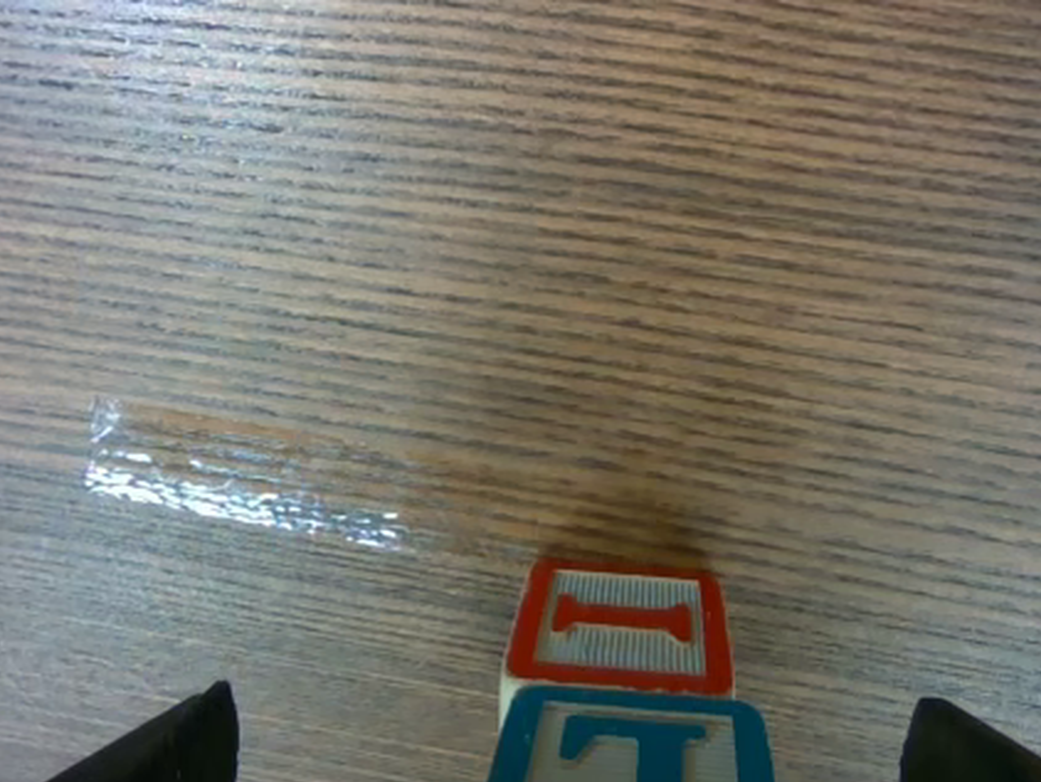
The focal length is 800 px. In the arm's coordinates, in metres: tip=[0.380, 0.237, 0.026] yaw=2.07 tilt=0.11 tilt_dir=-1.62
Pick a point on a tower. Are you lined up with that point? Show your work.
Tower: pixel (627, 738)
Going straight down, the gripper lands at: (567, 736)
Error right in the image: about 0.008 m
Error up in the image: about 0.002 m
Image right, in the arm's axes = (cos(yaw), sin(yaw)) = (cos(2.07), sin(2.07)) = (-0.479, 0.878)
Image up, in the arm's axes = (-sin(yaw), cos(yaw)) = (-0.878, -0.479)
Move = error right * image right + error up * image up = 0.008 * (-0.479, 0.878) + 0.002 * (-0.878, -0.479) = (-0.006, 0.006) m
Target = tip + move = (0.380, 0.237) + (-0.006, 0.006) = (0.374, 0.243) m
Length of the move = sqrt((-0.006)^2 + 0.006^2) = 0.008 m
Lined up (within 0.02 m)? 0.008 < 0.02, so yes
